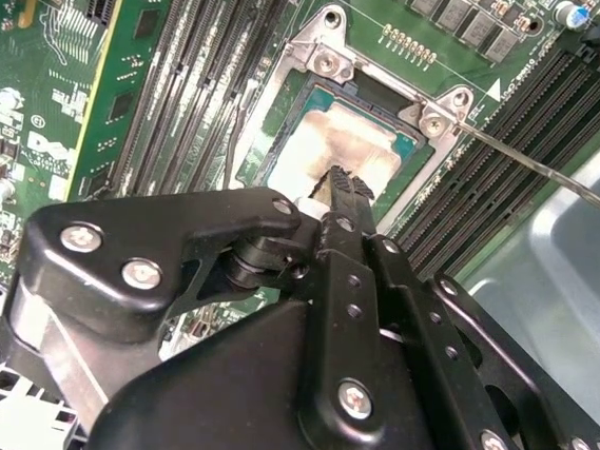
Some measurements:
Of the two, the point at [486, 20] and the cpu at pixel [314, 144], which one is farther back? the cpu at pixel [314, 144]
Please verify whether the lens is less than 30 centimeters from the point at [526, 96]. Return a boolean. true
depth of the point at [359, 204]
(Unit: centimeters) 15 centimeters
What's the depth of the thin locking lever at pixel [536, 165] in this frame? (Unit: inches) 4 inches
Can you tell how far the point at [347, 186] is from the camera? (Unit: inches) 6 inches
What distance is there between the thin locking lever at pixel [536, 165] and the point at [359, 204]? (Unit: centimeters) 6 centimeters
